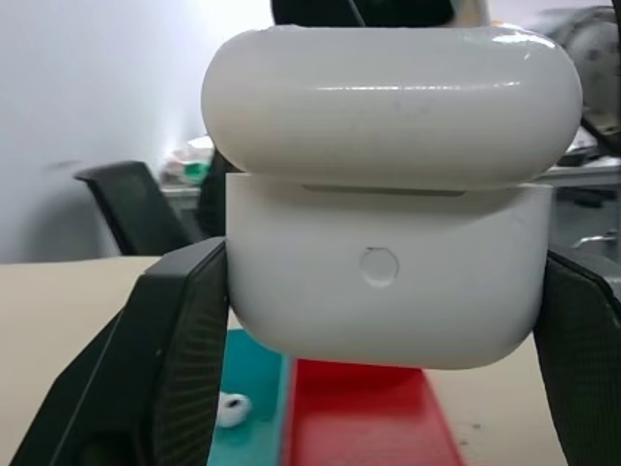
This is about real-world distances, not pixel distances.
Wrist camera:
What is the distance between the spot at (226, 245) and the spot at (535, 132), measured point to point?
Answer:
~0.053 m.
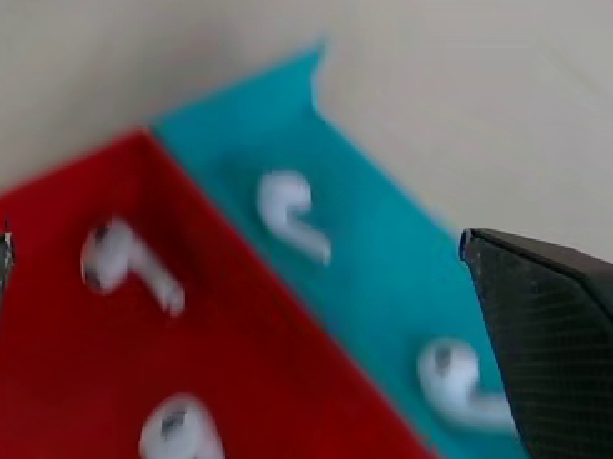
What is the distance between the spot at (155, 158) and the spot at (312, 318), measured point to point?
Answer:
~0.062 m.
